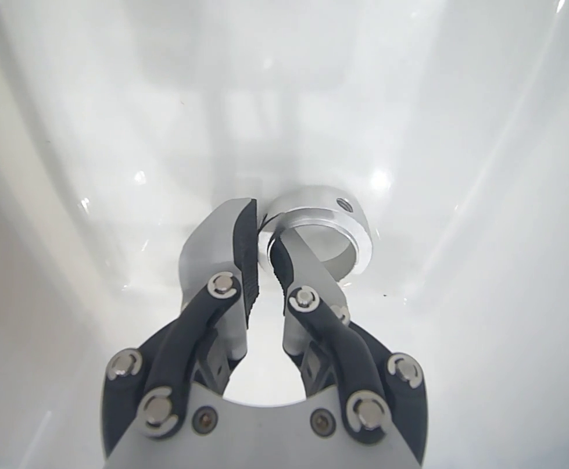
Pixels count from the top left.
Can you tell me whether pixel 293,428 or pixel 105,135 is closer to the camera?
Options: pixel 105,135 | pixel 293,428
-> pixel 293,428
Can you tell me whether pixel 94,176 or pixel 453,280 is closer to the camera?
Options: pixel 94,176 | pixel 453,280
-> pixel 94,176
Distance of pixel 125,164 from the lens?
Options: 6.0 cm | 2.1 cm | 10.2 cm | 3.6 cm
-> 10.2 cm
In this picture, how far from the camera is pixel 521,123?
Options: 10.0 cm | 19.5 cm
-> 10.0 cm
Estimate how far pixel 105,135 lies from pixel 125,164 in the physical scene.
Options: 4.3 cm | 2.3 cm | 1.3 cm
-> 1.3 cm
